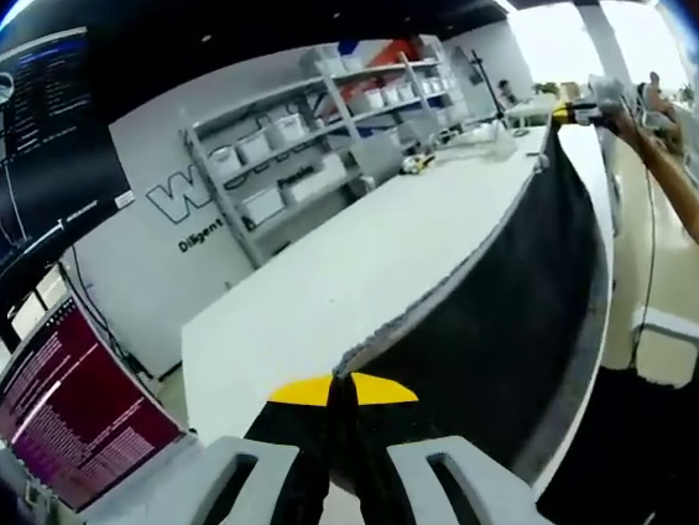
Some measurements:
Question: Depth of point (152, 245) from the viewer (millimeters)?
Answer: 2063

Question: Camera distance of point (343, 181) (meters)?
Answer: 2.639

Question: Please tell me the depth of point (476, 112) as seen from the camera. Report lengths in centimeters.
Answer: 415.9

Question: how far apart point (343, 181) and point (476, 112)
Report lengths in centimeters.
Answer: 371.1

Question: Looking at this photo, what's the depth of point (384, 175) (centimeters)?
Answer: 250.5

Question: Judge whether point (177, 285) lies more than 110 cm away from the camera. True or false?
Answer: true

